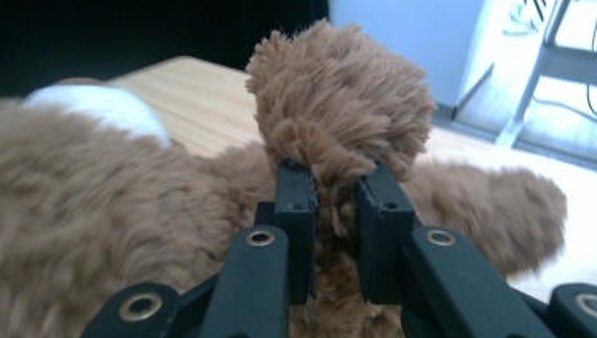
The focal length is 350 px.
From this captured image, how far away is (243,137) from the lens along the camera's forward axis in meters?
0.424

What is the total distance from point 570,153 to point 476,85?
0.675 metres

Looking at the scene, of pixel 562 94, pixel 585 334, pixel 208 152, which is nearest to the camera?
pixel 585 334

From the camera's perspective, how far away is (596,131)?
1.575 metres

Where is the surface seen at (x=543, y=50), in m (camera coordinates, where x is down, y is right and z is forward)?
(-0.504, 1.039, 1.446)

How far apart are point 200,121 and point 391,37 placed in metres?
1.386

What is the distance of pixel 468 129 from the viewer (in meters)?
1.571

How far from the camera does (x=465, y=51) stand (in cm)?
151.2

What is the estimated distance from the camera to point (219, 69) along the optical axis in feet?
2.027

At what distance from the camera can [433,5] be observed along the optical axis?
1468 mm

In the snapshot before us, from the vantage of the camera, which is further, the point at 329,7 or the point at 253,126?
the point at 329,7

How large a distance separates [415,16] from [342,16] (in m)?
0.340

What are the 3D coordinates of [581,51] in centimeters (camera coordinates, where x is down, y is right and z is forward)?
(-47.2, 113.9, 137.1)

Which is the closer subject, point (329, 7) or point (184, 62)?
point (184, 62)

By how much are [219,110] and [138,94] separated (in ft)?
0.490

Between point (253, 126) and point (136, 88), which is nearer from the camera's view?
point (253, 126)

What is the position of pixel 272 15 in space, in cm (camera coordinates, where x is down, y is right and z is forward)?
(-65.3, -11.1, 145.6)

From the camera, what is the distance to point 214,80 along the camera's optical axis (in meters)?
0.577

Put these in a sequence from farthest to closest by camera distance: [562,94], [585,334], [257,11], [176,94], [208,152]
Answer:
[562,94] → [257,11] → [176,94] → [208,152] → [585,334]

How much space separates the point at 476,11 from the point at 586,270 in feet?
4.783

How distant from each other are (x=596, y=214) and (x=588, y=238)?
3.9cm

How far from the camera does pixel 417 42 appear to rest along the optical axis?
1568mm

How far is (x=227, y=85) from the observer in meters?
0.559
